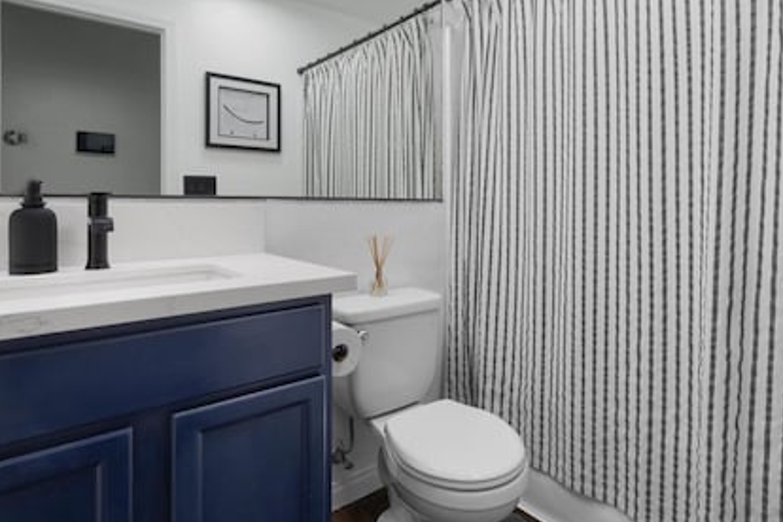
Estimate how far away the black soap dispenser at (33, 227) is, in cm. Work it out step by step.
Opposite edges: (33, 179), (33, 274)
Physical span: about 20.3 cm
Span in the image = 274 - 179 = 95 px
Focal length: about 490 px
Depth = focal length * physical span / span in the image = 490 * 20.3 / 95 = 104.7 cm
